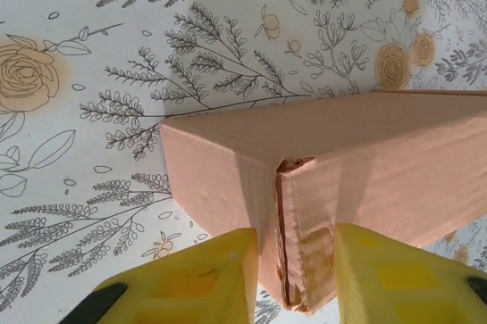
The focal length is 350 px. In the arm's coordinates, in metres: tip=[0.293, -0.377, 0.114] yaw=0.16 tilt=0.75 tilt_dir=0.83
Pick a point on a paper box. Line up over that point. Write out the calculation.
Paper box: pixel (406, 165)
Spot straight below the gripper: (295, 243)
Error right in the picture ~ 0.041 m
Error up in the picture ~ 0.018 m
Picture right, in the arm's axes = (cos(yaw), sin(yaw)) = (cos(0.16), sin(0.16)) = (0.987, 0.159)
Picture up, in the arm's axes = (-sin(yaw), cos(yaw)) = (-0.159, 0.987)
Move = error right * picture right + error up * picture up = 0.041 * (0.987, 0.159) + 0.018 * (-0.159, 0.987) = (0.038, 0.024) m
Goal = tip + move = (0.293, -0.377) + (0.038, 0.024) = (0.331, -0.353) m
Length of the move = sqrt(0.038**2 + 0.024**2) = 0.045 m
Lined up before moving (within 0.02 m)? 0.045 >= 0.02, so no
